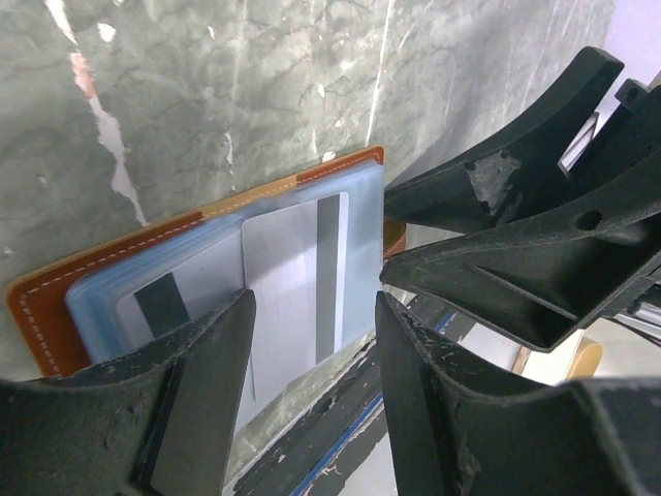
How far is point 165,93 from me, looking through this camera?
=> about 11.5 centimeters
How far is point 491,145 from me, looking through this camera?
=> about 19.5 centimeters
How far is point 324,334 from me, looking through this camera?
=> about 19.8 centimeters
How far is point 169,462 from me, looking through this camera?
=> about 7.1 centimeters
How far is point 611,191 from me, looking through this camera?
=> about 13.8 centimeters
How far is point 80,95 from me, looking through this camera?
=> about 10.0 centimeters
